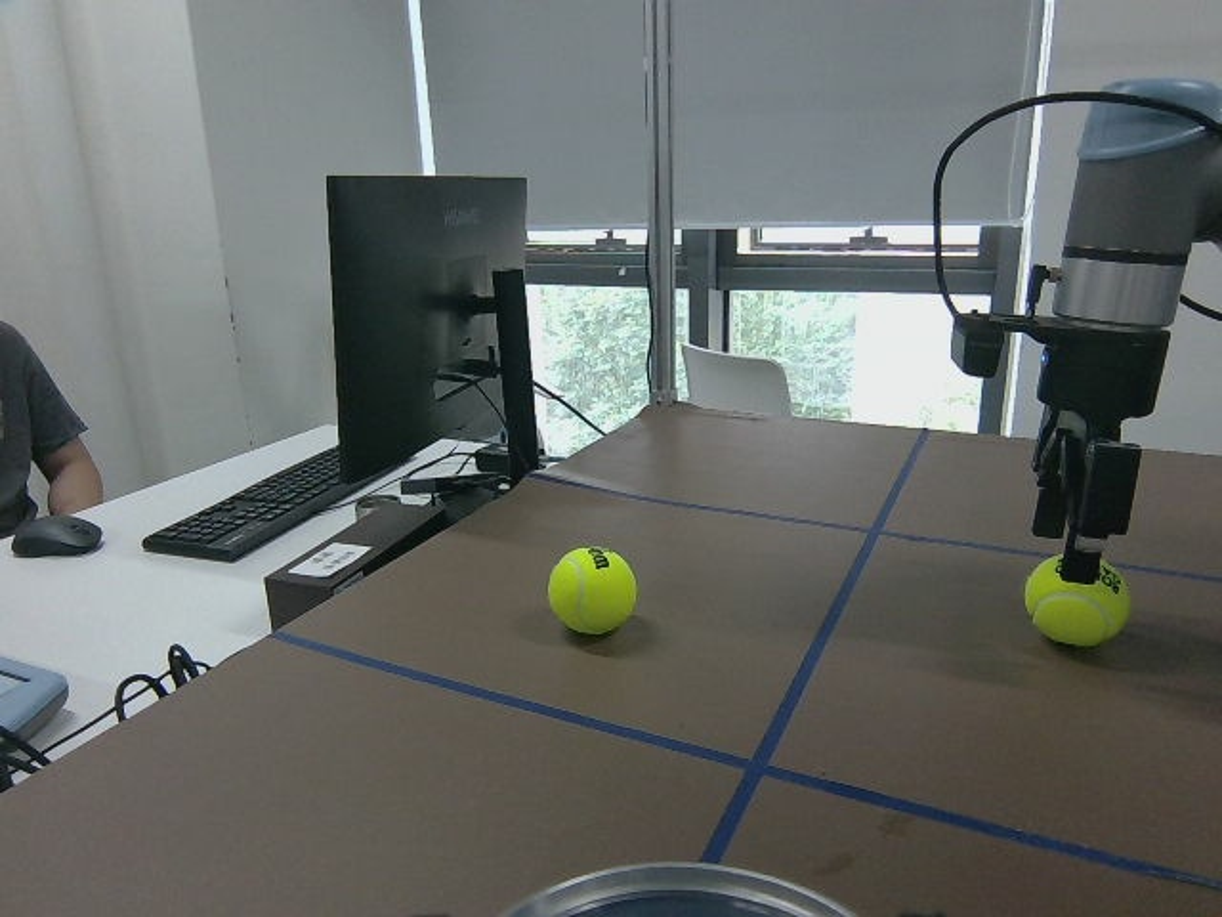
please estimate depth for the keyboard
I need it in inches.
46in

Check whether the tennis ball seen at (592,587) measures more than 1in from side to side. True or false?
true

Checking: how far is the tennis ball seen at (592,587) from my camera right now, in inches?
26in

